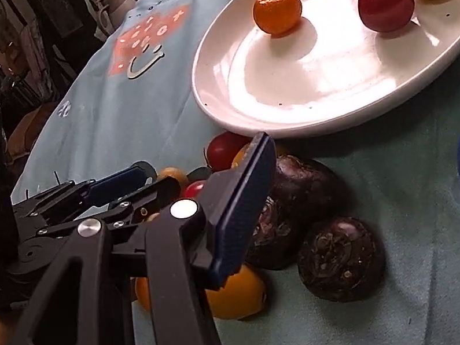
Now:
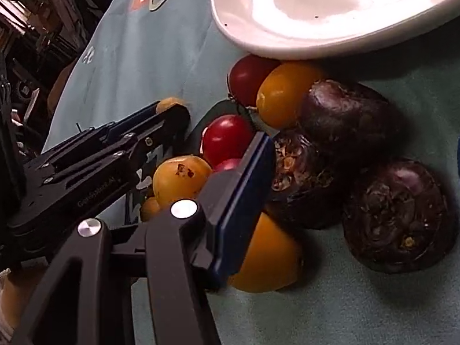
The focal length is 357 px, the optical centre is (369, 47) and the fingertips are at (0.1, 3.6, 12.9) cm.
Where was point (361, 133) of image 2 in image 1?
[313, 195]
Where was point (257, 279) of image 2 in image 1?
[232, 304]
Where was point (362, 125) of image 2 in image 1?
[313, 189]
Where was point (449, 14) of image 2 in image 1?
[385, 107]
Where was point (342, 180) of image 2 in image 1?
[297, 232]
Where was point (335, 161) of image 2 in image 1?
[292, 217]
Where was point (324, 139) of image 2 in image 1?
[285, 198]
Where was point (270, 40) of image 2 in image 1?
[242, 121]
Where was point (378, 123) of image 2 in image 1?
[326, 188]
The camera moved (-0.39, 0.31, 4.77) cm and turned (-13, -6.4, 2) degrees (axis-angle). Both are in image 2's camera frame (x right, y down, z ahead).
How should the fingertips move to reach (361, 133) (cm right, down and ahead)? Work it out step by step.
Match in image 1: (313, 195)
Lens distortion: too large to triangulate
Depth by eye ~ 12.3 cm
Right of the camera = (x - centre x) * depth / focal length = (361 - 369) * 12.3 / 357 = -0.3 cm
Down from the camera = (y - centre y) * depth / focal length = (133 - 47) * 12.3 / 357 = 3.0 cm
Offset = (right, down, depth) - fingertips = (-0.3, 3.0, 12.3) - (0.1, 3.6, 12.9) = (-0.4, -0.6, -0.6) cm
Between the fingers? yes
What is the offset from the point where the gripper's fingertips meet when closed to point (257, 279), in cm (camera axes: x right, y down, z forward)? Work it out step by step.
Match in image 1: (232, 304)
Lens distortion: too large to triangulate
Depth by eye ~ 11.2 cm
Right of the camera ~ -4.3 cm
Down from the camera ~ 9.0 cm
Offset = (right, down, depth) - fingertips = (-4.3, 9.0, 11.2) - (0.1, 3.6, 12.9) = (-4.4, 5.4, -1.7) cm
Between the fingers? no
